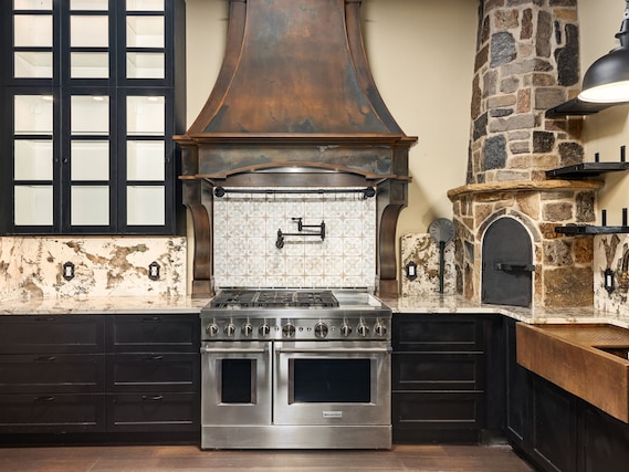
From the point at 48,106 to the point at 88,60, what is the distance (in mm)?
466

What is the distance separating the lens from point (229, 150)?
138 inches

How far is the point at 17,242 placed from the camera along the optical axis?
12.1 ft

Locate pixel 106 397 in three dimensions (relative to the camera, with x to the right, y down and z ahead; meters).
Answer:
(-1.39, 1.08, 3.24)

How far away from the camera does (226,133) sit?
3.44 m

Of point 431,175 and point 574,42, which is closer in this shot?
point 574,42

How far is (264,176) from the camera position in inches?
145

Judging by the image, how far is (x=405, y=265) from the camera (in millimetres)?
4060

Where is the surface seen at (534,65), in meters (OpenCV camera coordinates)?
(1.54, -1.19, 3.45)

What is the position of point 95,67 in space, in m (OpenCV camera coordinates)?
(-1.66, -1.27, 3.67)

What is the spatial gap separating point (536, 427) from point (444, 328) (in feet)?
2.55

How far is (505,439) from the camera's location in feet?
11.1

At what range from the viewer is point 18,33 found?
3591 mm

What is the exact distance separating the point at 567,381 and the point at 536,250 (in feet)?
3.77

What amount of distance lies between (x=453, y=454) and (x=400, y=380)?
22.6 inches

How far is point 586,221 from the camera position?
337 cm

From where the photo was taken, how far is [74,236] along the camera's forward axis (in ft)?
12.0

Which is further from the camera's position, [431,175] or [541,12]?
[431,175]

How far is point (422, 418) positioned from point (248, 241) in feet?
6.01

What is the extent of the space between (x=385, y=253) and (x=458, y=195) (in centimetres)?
74
